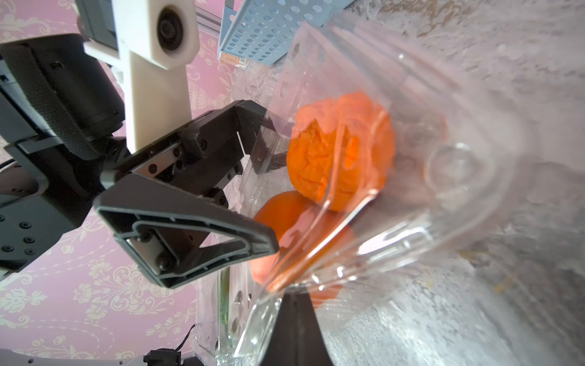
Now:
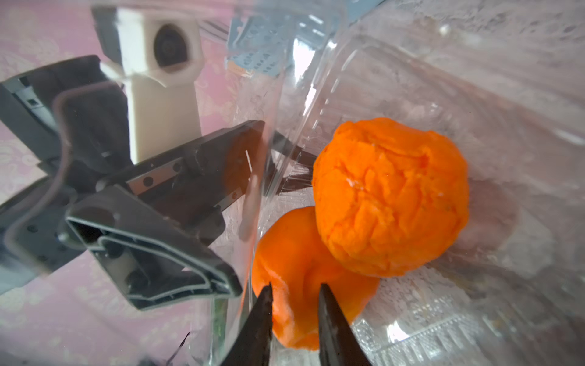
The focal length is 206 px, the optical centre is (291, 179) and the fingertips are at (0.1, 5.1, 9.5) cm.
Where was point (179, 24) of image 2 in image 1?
[179, 5]
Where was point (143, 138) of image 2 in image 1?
[142, 124]
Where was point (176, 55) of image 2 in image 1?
[174, 38]
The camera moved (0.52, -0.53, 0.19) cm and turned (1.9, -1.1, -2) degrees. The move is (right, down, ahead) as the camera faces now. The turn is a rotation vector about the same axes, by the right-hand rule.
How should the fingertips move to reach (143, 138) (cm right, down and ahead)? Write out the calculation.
Match in image 1: (142, 124)
Lens distortion: small, but non-square pixels can throw off triangulation
Estimated depth ≈ 12.8 cm
Right of the camera = (x − centre x) × depth / focal length = (143 − 291) × 12.8 / 206 = -9.2 cm
Down from the camera = (y − centre y) × depth / focal length = (138 − 179) × 12.8 / 206 = -2.5 cm
From the fingertips = (right, down, depth) − fingertips = (-9.2, -2.5, 12.8) − (0.1, 5.1, 9.5) = (-9.3, -7.6, 3.3) cm
Between the fingers? no
